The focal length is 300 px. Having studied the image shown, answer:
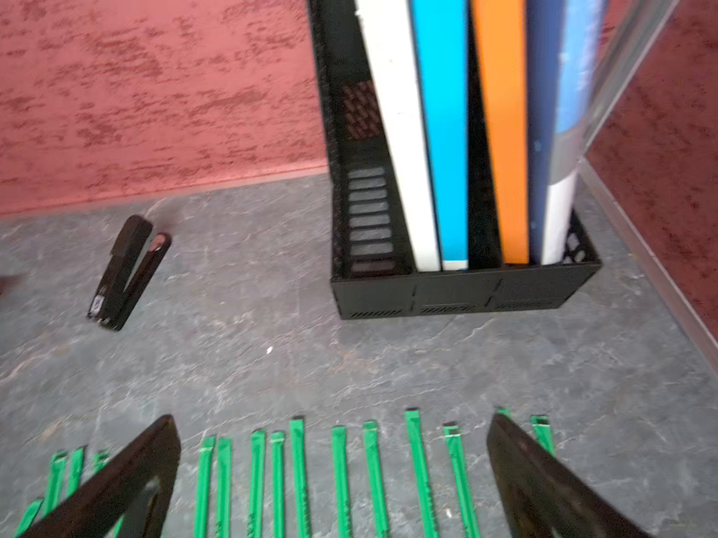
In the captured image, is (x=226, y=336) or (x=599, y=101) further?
(x=599, y=101)

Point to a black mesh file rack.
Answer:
[459,294]

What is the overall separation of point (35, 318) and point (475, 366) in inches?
23.74

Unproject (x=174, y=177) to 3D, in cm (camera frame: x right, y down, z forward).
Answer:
(-34.1, -15.8, 52.6)

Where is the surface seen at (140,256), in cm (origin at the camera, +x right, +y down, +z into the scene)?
(-33.6, -1.8, 43.7)

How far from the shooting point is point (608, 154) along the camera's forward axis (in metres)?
0.498

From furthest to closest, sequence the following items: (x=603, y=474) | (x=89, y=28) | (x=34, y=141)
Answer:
1. (x=34, y=141)
2. (x=89, y=28)
3. (x=603, y=474)

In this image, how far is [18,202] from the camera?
53.4cm

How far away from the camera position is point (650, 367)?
13.11 inches

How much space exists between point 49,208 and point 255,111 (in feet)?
1.512

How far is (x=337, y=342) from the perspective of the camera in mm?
364

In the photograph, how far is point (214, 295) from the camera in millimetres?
406

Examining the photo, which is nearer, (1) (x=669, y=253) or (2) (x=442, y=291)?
(2) (x=442, y=291)

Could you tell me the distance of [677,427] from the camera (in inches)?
12.10

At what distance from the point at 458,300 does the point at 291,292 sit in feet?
0.686

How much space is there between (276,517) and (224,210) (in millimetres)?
398

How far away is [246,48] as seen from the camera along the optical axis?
374 mm

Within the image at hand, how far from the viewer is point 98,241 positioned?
470mm
